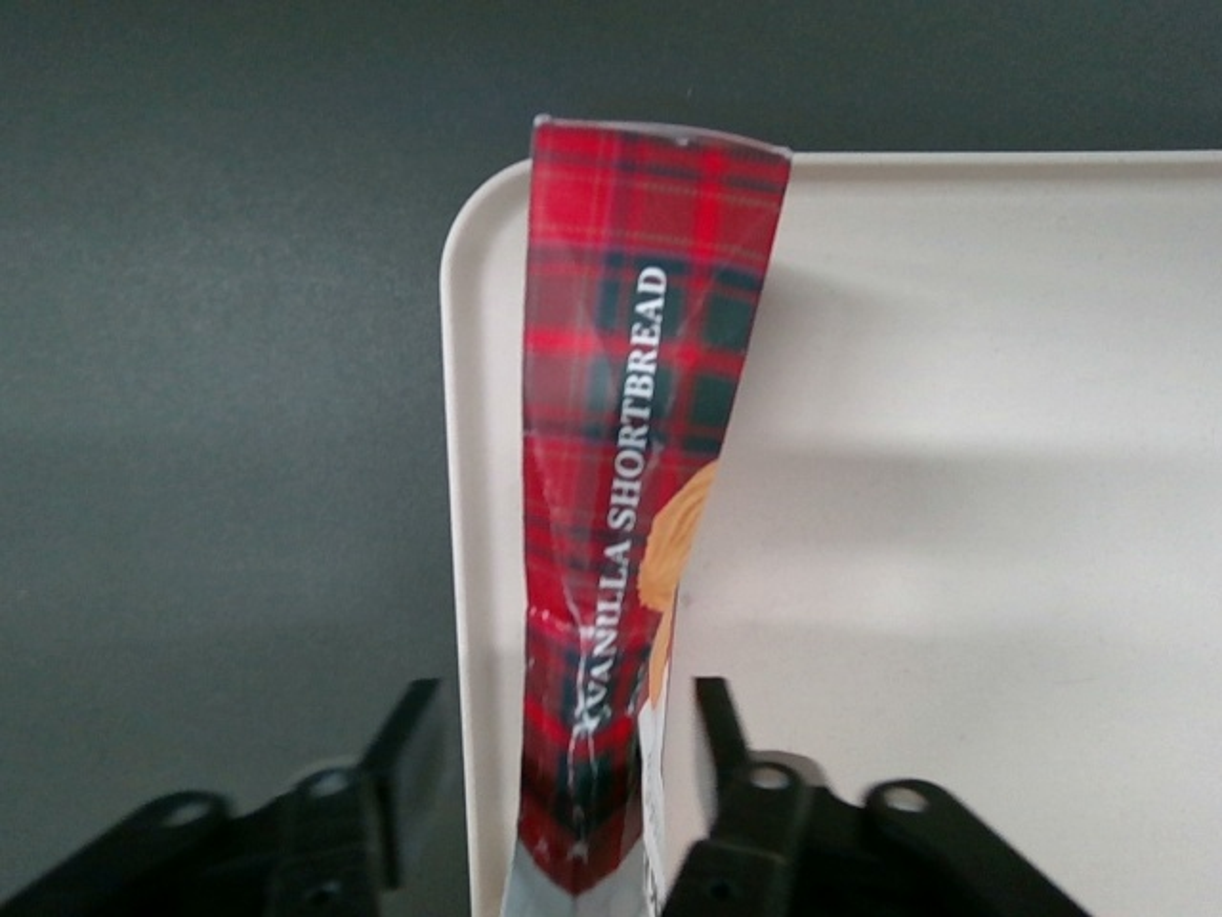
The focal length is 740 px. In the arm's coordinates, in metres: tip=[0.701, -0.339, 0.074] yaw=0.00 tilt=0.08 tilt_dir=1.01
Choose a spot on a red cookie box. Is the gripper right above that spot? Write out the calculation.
Red cookie box: pixel (629, 497)
Where the gripper would land: (561, 705)
Offset right in the image ~ 0.012 m
Offset up in the image ~ 0.052 m
Image right, in the arm's axes = (cos(yaw), sin(yaw)) = (cos(0.00), sin(0.00)) = (1.000, 0.000)
Image up, in the arm's axes = (-sin(yaw), cos(yaw)) = (0.000, 1.000)
Move = offset right * image right + offset up * image up = 0.012 * (1.000, 0.000) + 0.052 * (0.000, 1.000) = (0.012, 0.052) m
New position = tip + move = (0.701, -0.339) + (0.012, 0.052) = (0.713, -0.287) m
Distance to move = sqrt(0.012**2 + 0.052**2) = 0.053 m
Lined up (within 0.02 m)? 0.053 >= 0.02, so no
